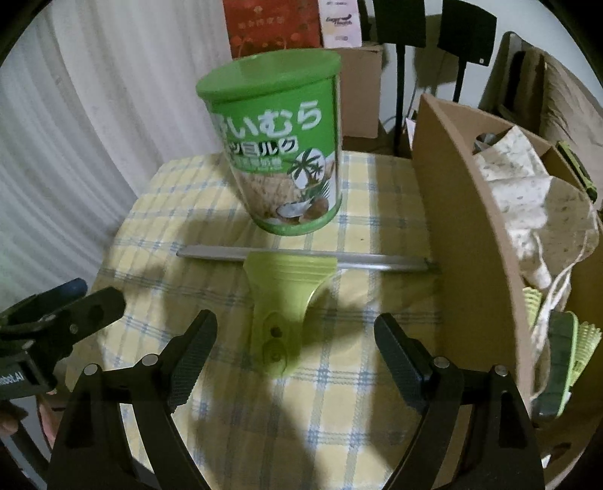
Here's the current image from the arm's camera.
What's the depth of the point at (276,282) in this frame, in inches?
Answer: roughly 6.6 in
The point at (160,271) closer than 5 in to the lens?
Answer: no
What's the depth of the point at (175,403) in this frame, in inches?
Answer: roughly 2.3 in
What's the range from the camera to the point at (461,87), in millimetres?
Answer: roughly 502 mm
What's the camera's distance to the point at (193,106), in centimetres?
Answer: roughly 35.8 cm
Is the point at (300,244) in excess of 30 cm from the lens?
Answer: no
